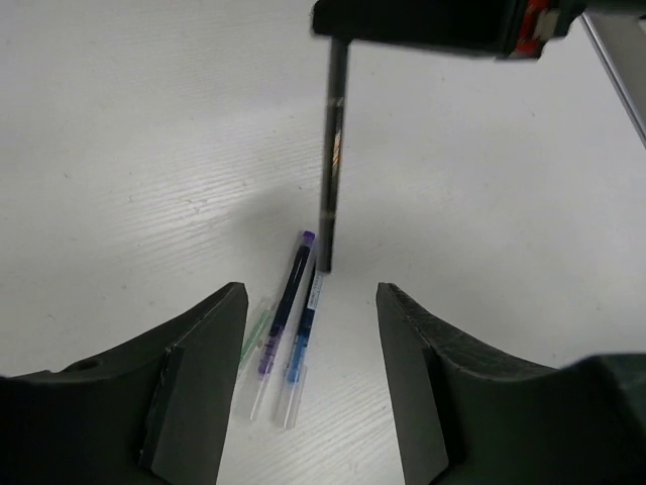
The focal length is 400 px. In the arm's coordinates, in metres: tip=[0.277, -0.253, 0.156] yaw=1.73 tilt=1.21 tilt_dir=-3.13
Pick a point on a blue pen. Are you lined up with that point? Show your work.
Blue pen: at (295, 373)
Spot straight below the gripper: (245, 327)
Offset right in the image ≈ 0.036 m
Offset up in the image ≈ -0.031 m
Image right, in the arm's axes = (cos(yaw), sin(yaw)) = (cos(1.73), sin(1.73)) = (-0.159, 0.987)
Image up, in the arm's axes = (-sin(yaw), cos(yaw)) = (-0.987, -0.159)
Move = offset right × image right + offset up × image up = 0.036 × (-0.159, 0.987) + (-0.031) × (-0.987, -0.159) = (0.025, 0.040) m
Goal = tip + move = (0.277, -0.253) + (0.025, 0.040) = (0.302, -0.213) m
Length of the move = √(0.025² + 0.040²) = 0.047 m
Lined up (within 0.02 m)? 0.047 ≥ 0.02, so no
